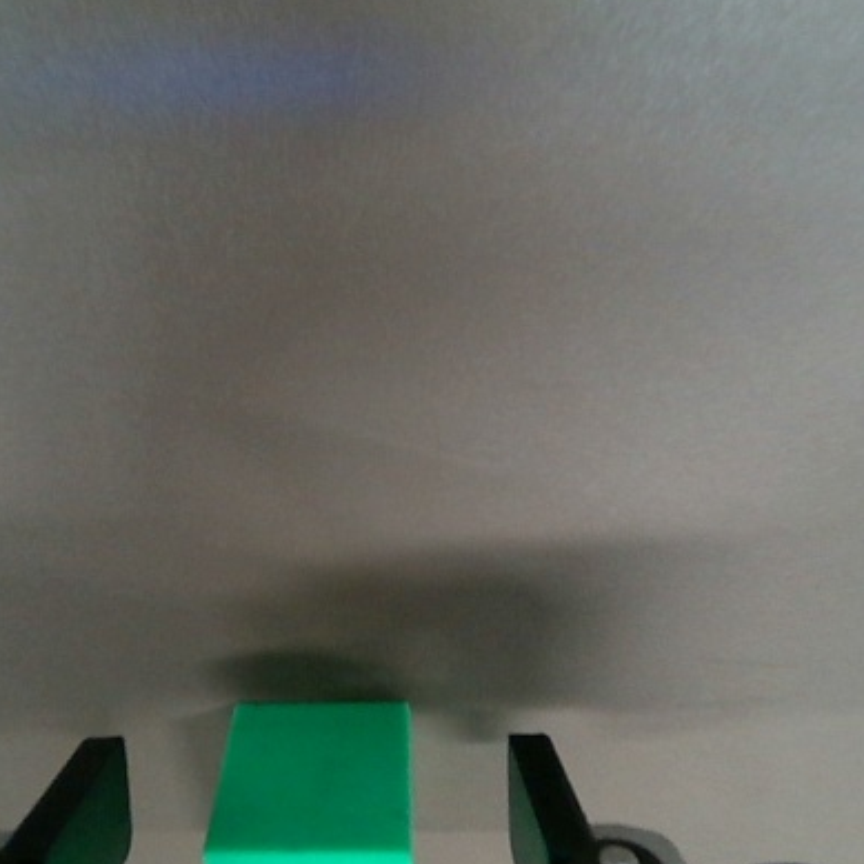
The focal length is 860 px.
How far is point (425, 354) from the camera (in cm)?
13.4
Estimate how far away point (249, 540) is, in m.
0.152
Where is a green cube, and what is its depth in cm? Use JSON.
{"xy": [312, 829], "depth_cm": 14.6}
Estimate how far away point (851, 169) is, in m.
0.118
